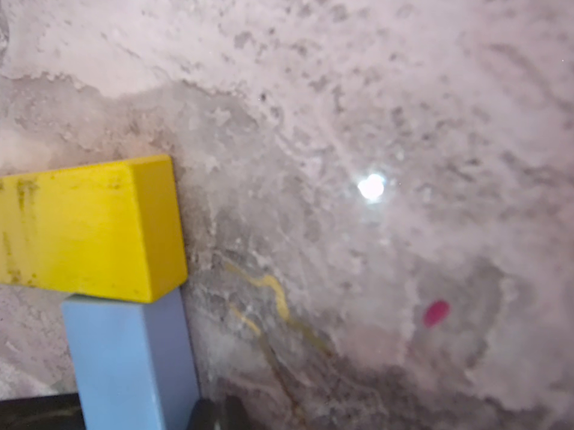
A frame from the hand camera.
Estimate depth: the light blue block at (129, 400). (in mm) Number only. 91
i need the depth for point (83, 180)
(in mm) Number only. 83
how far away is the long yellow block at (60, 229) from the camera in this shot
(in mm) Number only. 89
